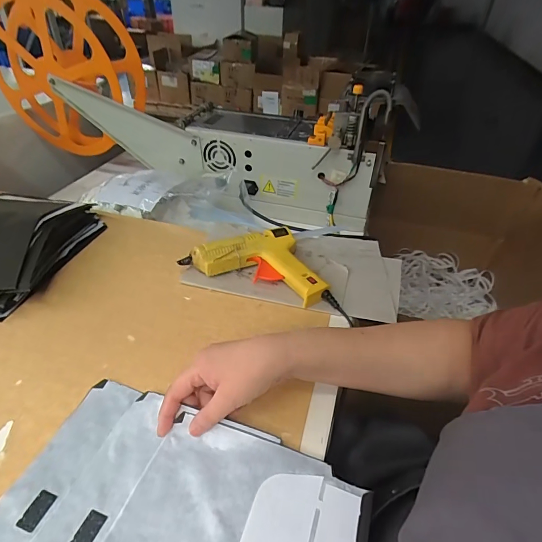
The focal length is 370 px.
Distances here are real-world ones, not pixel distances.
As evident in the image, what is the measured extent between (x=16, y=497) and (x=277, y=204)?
651mm

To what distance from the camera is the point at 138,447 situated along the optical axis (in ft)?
1.165

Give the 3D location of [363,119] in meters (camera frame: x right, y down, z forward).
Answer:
(0.166, -0.272, 0.662)

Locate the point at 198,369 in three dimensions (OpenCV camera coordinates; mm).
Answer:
(-68, 93, 346)

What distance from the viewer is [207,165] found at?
0.803 metres

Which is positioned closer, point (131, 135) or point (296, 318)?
point (296, 318)

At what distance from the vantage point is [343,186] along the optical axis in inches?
29.10

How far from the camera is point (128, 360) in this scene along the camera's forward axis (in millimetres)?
439

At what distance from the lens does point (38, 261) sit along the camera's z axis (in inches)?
20.22

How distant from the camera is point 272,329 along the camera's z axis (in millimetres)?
496

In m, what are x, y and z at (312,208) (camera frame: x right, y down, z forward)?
(0.090, -0.137, 0.803)

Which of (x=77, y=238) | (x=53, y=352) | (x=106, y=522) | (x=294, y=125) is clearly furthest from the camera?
(x=294, y=125)

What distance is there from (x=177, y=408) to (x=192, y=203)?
0.528m

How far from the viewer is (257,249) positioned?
561 millimetres

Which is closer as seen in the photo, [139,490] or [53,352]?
[139,490]

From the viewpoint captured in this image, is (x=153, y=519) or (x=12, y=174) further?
(x=12, y=174)

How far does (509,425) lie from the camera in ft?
0.748

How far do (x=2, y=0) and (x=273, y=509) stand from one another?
3.277ft

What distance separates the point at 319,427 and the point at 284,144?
0.541m

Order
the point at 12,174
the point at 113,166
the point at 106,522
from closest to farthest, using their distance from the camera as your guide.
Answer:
1. the point at 106,522
2. the point at 12,174
3. the point at 113,166

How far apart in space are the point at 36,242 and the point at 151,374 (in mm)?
265

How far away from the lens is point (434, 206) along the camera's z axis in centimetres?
131.3

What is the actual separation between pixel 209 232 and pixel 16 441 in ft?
1.307
